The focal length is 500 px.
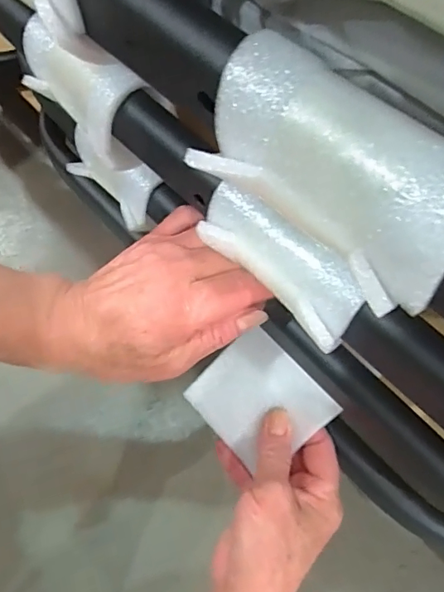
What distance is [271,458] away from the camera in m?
0.308

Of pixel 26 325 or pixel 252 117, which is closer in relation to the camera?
pixel 252 117

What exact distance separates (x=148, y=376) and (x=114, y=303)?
41 millimetres

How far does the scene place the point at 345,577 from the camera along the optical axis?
448 millimetres

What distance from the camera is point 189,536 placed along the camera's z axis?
0.465 m

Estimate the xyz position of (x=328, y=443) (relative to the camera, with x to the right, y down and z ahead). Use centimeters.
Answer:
(6.7, 9.3, 31.7)

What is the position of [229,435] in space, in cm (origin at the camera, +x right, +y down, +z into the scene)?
(0.6, 9.5, 34.4)

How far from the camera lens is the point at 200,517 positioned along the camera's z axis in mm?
471

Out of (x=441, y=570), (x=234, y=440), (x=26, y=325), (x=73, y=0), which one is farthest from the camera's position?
(x=441, y=570)

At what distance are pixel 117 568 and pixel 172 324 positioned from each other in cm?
32.4

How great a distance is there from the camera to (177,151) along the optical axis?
24.5 centimetres

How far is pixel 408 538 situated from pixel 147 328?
1.184 ft

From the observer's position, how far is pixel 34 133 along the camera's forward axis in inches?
28.04

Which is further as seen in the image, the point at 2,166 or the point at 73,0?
the point at 2,166

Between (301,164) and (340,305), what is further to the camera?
(340,305)

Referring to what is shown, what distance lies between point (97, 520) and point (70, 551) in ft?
0.107

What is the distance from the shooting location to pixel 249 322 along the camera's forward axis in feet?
0.853

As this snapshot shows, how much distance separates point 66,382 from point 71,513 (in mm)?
128

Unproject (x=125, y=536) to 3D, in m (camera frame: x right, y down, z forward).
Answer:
(-0.089, 0.221, 0.464)

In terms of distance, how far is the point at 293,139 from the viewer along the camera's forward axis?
134 mm

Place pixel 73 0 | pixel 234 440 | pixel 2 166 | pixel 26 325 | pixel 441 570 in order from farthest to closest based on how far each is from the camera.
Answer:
1. pixel 2 166
2. pixel 441 570
3. pixel 234 440
4. pixel 26 325
5. pixel 73 0

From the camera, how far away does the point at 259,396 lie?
13.18 inches

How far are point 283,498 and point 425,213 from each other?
0.710 feet
